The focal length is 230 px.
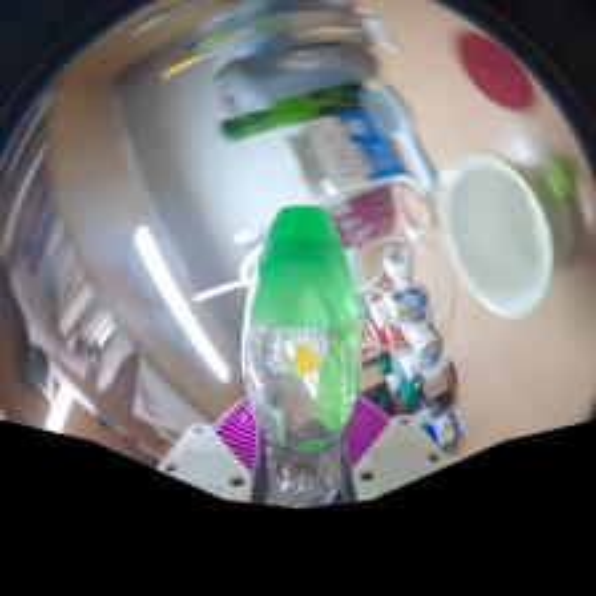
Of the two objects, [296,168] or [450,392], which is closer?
[296,168]

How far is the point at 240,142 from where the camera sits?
456 millimetres

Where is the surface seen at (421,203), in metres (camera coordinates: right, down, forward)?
(0.185, -0.140, 0.293)

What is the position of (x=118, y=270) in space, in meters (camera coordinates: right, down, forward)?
(-0.255, -0.038, 0.254)

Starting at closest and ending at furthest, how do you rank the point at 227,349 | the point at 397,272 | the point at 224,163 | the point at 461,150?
the point at 461,150
the point at 397,272
the point at 224,163
the point at 227,349

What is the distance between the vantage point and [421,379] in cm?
34.7

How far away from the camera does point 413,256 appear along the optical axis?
0.398 metres

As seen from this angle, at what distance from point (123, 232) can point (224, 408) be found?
37.8cm

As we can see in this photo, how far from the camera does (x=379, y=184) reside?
353 mm

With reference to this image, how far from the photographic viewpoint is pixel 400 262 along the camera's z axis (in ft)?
1.352

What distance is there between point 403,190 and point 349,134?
0.129 m

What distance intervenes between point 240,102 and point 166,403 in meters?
0.417

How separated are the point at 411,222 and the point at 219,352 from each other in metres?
0.479

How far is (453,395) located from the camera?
35.6 cm

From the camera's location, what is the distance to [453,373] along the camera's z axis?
34.4cm

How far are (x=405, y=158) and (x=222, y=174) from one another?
420mm

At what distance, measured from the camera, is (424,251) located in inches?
13.69

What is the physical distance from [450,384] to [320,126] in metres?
0.486

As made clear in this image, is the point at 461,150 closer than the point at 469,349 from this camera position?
Yes

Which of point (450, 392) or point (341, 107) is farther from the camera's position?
point (450, 392)

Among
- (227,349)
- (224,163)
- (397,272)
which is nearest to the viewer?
(397,272)

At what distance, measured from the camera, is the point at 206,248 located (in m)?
0.584

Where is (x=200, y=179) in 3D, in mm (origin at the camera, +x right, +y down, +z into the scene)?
(-242, -291, 489)
